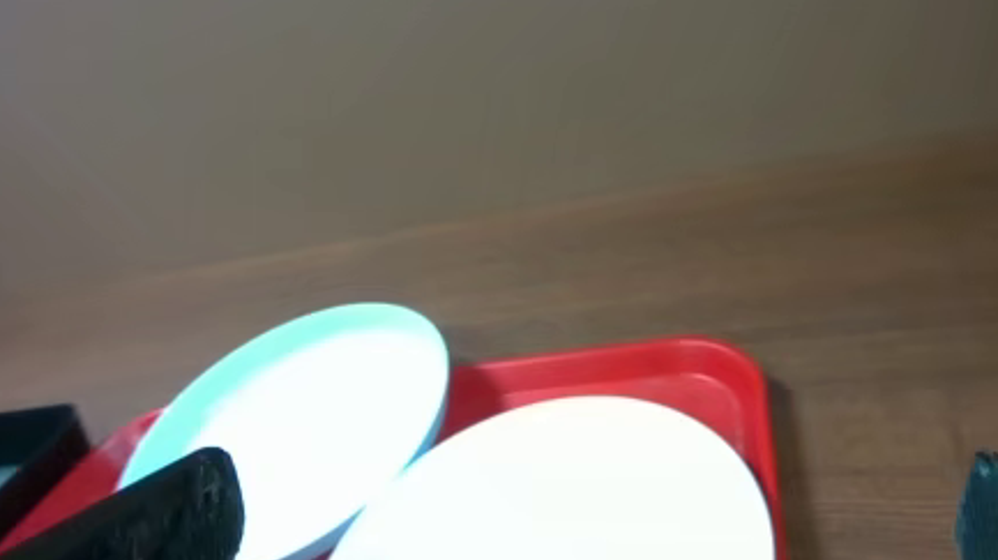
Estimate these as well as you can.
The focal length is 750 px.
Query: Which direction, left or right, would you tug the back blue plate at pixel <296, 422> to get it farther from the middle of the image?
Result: Left.
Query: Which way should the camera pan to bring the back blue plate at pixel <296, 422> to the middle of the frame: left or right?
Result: Left.
